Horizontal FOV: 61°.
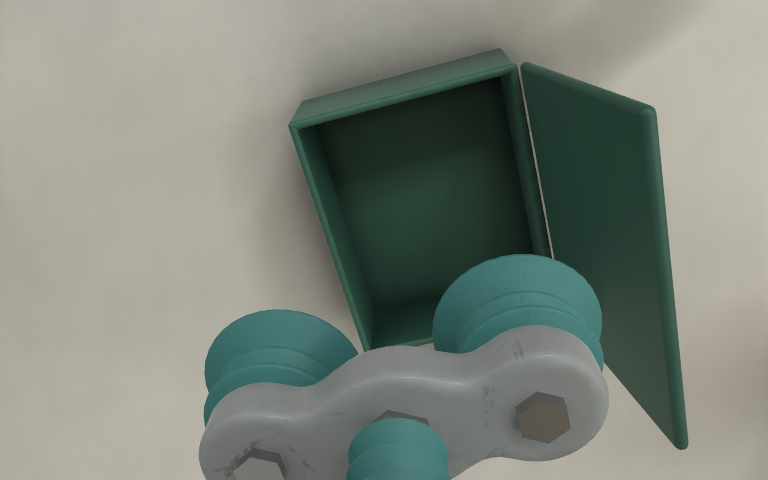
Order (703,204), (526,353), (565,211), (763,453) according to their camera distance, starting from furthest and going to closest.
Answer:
(763,453) → (703,204) → (565,211) → (526,353)

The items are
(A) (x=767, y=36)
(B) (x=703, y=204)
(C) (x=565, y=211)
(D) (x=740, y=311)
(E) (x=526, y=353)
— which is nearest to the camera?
(E) (x=526, y=353)

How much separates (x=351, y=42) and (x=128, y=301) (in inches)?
6.04

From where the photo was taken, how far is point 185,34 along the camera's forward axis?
247 mm

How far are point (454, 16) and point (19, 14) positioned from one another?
16.2 cm

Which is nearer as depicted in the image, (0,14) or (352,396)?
(352,396)

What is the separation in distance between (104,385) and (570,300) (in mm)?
265

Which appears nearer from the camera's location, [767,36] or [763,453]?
[767,36]

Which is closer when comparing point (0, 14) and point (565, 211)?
point (565, 211)

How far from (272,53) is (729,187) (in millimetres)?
191

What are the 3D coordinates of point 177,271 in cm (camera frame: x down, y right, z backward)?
(1.4, -9.1, -29.0)

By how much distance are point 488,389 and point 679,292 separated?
217 mm

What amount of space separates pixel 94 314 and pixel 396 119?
0.165 metres

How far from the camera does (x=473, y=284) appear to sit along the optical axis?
0.402ft

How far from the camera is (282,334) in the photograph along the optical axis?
0.127 meters

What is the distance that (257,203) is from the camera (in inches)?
10.84

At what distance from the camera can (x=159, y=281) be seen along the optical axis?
29.2 centimetres

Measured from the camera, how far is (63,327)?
0.994ft

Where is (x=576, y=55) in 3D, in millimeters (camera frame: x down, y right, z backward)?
(-70, 73, -248)

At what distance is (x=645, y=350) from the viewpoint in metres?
0.182

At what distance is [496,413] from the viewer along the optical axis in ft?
0.349

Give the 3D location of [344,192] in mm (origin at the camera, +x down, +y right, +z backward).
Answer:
(-20, -16, -269)

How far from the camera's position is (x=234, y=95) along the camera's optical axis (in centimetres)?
25.6
